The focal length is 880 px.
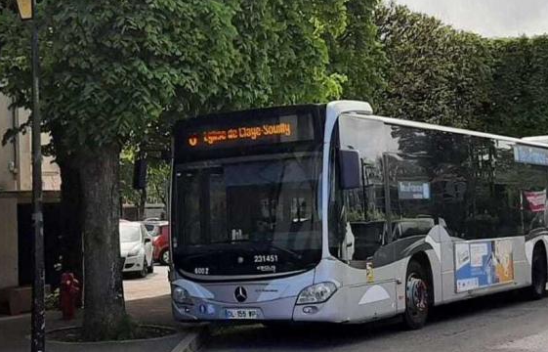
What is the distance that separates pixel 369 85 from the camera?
68.8ft

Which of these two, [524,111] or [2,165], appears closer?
[2,165]

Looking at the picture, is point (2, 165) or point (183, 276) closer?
point (183, 276)

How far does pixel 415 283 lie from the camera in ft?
44.9

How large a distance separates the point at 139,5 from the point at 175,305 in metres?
4.35

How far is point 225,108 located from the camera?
44.4ft

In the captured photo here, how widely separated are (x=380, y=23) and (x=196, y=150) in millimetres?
16985

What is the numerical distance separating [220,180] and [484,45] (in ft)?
64.7

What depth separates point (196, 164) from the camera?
12.8 m

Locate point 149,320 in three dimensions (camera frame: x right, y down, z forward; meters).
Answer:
(-2.19, 2.55, 15.70)

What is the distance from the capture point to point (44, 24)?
39.1ft

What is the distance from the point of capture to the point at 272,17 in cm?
1406

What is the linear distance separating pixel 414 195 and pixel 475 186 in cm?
246

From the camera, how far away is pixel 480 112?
99.2 ft

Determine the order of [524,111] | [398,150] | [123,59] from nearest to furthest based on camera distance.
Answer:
[123,59], [398,150], [524,111]

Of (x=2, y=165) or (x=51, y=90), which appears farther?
(x=2, y=165)

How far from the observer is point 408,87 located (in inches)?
1118

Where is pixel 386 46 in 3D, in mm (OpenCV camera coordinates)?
(3598, -4145, 28241)

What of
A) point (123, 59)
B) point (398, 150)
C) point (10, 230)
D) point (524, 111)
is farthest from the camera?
point (524, 111)

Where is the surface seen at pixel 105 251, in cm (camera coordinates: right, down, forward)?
(-248, 112, 1309)

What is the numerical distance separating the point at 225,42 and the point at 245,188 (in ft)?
6.67

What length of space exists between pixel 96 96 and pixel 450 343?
5.83 m

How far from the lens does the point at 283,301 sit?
1192 cm
